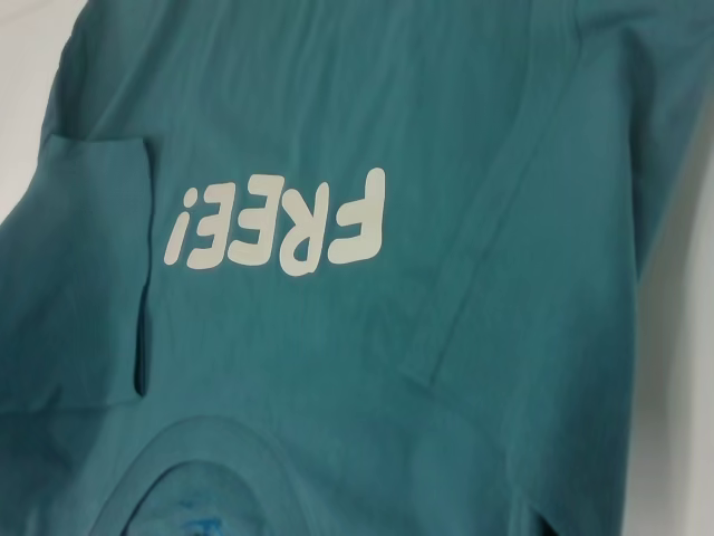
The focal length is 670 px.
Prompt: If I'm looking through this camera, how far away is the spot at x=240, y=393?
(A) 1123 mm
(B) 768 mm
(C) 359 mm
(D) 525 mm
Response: (C)

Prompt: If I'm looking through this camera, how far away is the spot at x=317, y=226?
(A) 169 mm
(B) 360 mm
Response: (B)

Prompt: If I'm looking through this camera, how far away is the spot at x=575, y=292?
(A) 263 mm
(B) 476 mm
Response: (A)

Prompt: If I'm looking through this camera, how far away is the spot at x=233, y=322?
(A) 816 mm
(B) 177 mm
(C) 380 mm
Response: (C)

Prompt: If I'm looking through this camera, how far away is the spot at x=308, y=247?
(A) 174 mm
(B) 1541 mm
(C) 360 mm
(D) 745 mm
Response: (C)

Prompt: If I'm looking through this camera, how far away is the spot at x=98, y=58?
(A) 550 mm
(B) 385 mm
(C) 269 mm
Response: (A)

